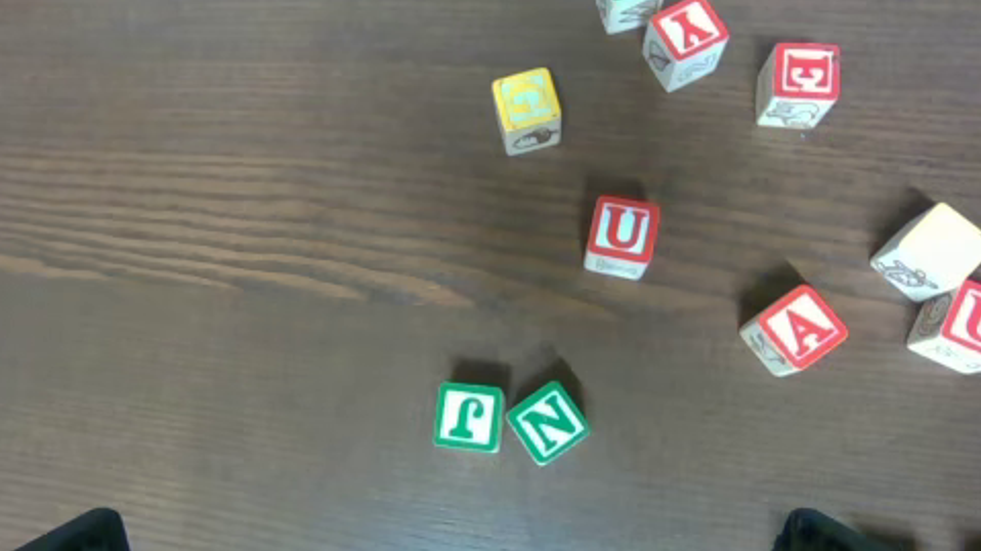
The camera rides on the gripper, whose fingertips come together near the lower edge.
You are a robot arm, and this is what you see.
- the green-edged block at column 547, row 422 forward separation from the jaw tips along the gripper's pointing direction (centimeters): 18
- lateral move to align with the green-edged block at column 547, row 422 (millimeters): right by 48
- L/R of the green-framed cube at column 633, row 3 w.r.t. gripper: right
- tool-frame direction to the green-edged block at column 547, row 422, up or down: down
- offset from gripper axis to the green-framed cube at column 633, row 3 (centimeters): right by 10, up by 7
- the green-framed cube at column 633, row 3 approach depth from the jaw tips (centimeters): 32
